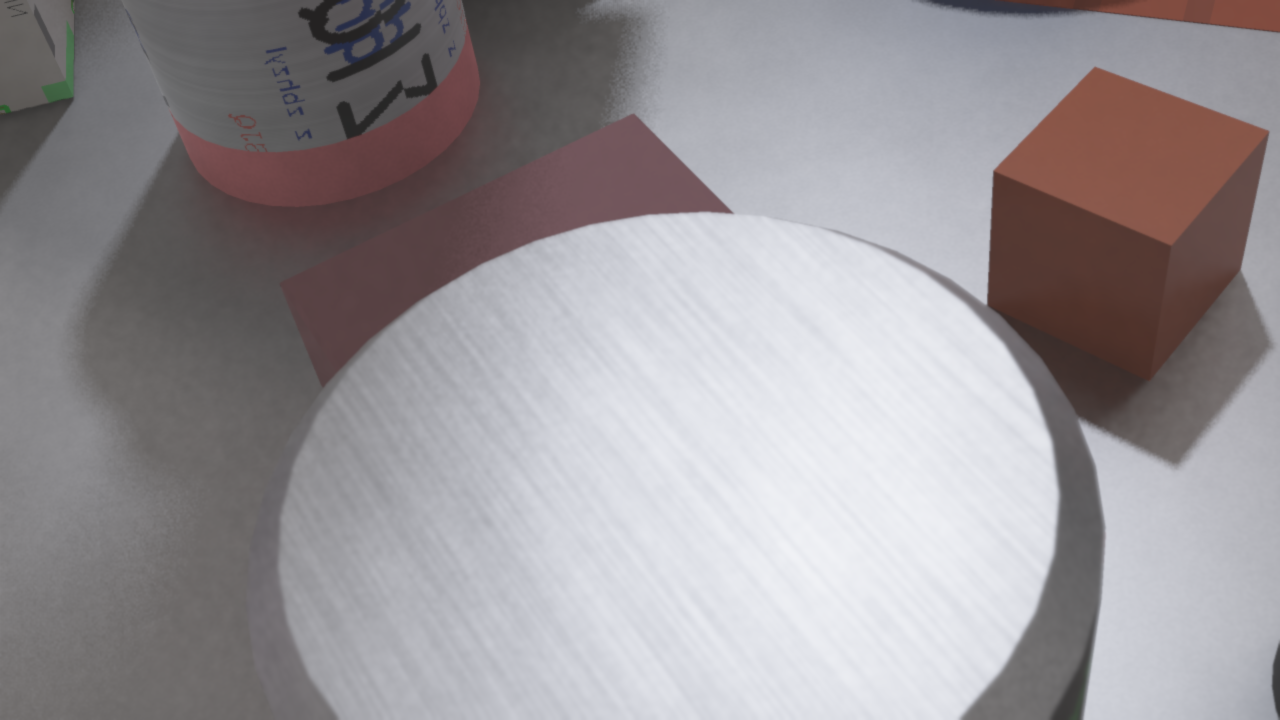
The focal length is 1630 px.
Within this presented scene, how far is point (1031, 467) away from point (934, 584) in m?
0.01

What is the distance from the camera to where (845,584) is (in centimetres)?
12.9

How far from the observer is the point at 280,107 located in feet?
1.04

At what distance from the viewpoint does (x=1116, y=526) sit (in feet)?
0.86

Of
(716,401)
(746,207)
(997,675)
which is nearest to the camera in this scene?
(997,675)

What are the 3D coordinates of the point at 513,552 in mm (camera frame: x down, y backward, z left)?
(16, -136, 11)

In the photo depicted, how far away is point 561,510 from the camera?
0.14m

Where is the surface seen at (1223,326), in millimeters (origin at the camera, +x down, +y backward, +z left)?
(-6, -286, -102)

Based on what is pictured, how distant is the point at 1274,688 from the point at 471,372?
5.75 inches

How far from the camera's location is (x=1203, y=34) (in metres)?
0.34

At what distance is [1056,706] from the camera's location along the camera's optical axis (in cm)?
12.5

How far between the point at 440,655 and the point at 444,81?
22.4 cm

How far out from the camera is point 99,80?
0.38m

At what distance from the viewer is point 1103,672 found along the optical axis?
0.24m

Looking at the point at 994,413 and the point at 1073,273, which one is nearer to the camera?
the point at 994,413

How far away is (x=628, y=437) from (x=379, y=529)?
0.075 feet

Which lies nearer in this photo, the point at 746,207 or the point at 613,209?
the point at 613,209
